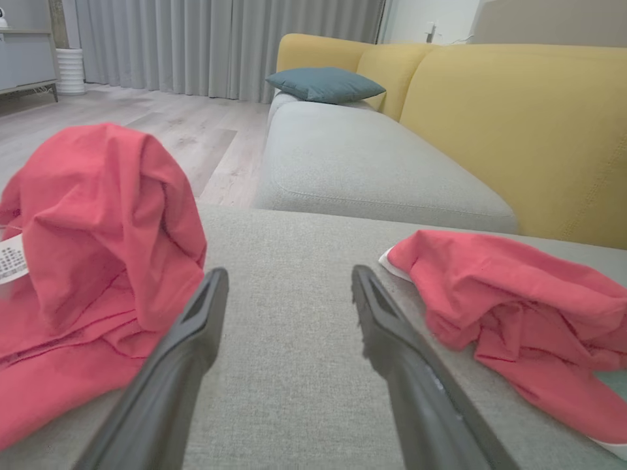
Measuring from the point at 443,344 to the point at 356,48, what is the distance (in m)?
2.77

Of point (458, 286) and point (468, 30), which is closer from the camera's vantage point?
point (458, 286)

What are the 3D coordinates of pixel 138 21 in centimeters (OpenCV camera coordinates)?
(-170.5, -208.8, 299.5)

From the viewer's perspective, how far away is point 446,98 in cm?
117.5

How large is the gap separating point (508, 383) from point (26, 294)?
34.5 cm

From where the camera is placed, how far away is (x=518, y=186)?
30.53 inches

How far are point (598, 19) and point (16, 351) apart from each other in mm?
1479

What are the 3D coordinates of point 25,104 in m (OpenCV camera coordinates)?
(-2.098, -0.962, 2.136)

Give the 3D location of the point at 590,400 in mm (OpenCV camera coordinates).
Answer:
(190, 113, 218)

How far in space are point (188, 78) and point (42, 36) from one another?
4.509 feet

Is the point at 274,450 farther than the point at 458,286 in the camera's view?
No

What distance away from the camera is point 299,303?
27.9cm

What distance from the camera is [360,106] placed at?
170.8 cm

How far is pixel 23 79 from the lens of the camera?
193.9 cm

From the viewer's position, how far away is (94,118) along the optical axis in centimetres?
205.2

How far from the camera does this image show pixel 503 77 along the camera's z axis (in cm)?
89.9

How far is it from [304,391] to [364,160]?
62.3cm

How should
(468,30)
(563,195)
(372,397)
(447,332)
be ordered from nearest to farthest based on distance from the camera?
(372,397) → (447,332) → (563,195) → (468,30)

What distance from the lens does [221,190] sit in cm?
135.1

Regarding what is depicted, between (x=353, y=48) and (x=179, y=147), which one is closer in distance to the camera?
(x=179, y=147)

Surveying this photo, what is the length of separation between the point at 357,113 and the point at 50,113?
6.938 ft

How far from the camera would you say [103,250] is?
18.7 centimetres

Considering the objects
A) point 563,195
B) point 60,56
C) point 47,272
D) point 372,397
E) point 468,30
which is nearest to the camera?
point 47,272
